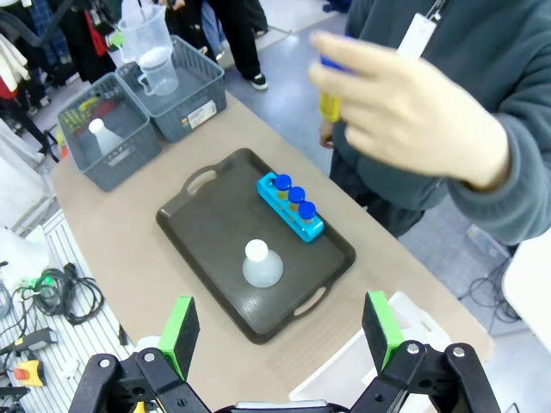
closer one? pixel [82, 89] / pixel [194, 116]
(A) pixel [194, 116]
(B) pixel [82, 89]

A

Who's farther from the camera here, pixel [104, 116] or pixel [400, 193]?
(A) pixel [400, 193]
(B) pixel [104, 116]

B

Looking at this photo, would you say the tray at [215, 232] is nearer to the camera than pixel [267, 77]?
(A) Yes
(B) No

A

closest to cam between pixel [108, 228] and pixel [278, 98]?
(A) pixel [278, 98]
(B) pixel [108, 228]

B

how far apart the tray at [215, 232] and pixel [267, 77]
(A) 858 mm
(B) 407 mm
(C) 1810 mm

C

